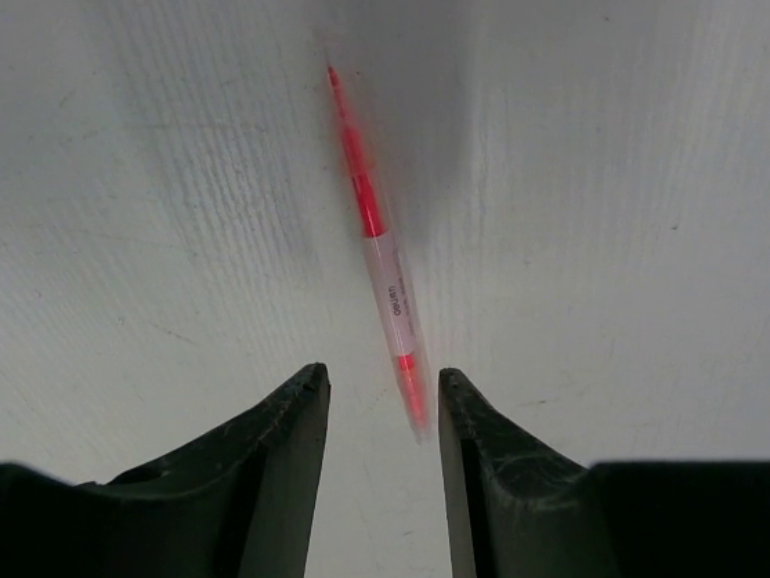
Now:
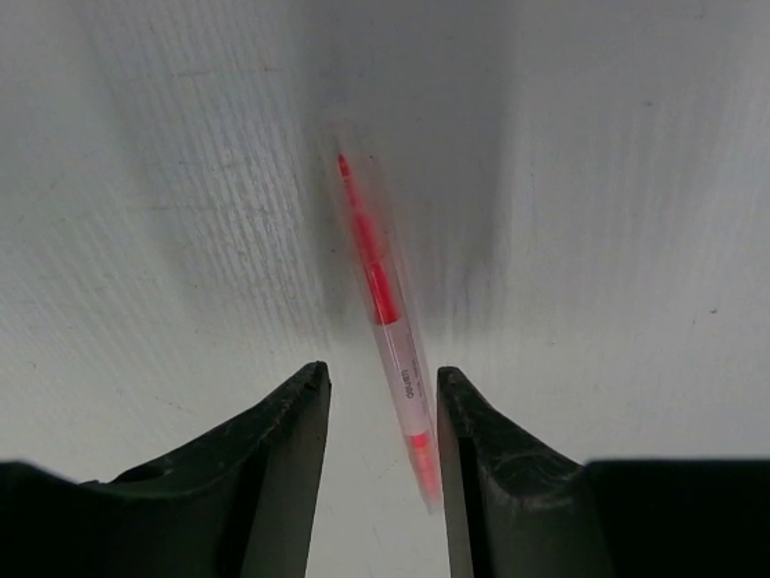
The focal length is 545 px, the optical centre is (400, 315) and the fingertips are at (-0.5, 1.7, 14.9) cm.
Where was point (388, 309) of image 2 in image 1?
[375, 224]
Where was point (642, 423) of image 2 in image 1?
[616, 344]
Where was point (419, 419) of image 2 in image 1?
[406, 339]
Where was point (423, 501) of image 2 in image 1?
[412, 430]
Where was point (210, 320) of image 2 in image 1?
[209, 241]
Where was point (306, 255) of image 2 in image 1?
[299, 172]
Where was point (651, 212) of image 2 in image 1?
[613, 127]
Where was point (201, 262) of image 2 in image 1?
[200, 181]
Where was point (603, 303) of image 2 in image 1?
[574, 220]
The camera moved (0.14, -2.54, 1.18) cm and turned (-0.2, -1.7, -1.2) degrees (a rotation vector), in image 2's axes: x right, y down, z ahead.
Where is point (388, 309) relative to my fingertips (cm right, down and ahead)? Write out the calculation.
In image 1: (375, 224)
Lens distortion: small
Corrected for the turn = (375, 224) rotated by (0.2, 1.7, 1.2) degrees = (393, 222)
Parallax in y = 222 - 309 = -87 px
Pixels from centre = 222 - 315 = -93 px
Depth = (focal length * move down - pixels from centre * move ahead) / parallax = (545 * (-2.54) - (-93) * 1.18) / (-87) = (-1384.3 - (-109.74)) / (-87) = -1274.56 / (-87) = 14.7 cm
Right of the camera = (x - centre x) * depth / focal length = (388 - 400) * 14.7 / 545 = -0.3 cm
Down from the camera = (y - centre y) * depth / focal length = (309 - 315) * 14.7 / 545 = -0.2 cm
Offset = (right, down, depth) - fingertips = (-0.3, -0.2, 14.7) - (-0.5, 1.7, 14.9) = (0.2, -1.9, -0.2) cm
Between the fingers? maybe
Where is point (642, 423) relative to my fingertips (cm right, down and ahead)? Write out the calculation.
In image 1: (616, 344)
Lens distortion: small
Corrected for the turn = (616, 344) rotated by (0.2, 1.7, 1.2) degrees = (634, 347)
Parallax in y = 347 - 423 = -76 px
Pixels from centre = 347 - 315 = 32 px
Depth = (focal length * move down - pixels from centre * move ahead) / parallax = (545 * (-2.54) - 32 * 1.18) / (-76) = (-1384.3 - 37.76) / (-76) = -1422.06 / (-76) = 18.7 cm
Right of the camera = (x - centre x) * depth / focal length = (642 - 400) * 18.7 / 545 = 8.3 cm
Down from the camera = (y - centre y) * depth / focal length = (423 - 315) * 18.7 / 545 = 3.7 cm
Offset = (right, down, depth) - fingertips = (8.3, 3.7, 18.7) - (-0.5, 1.7, 14.9) = (8.8, 2.0, 3.8) cm
Between the fingers? no
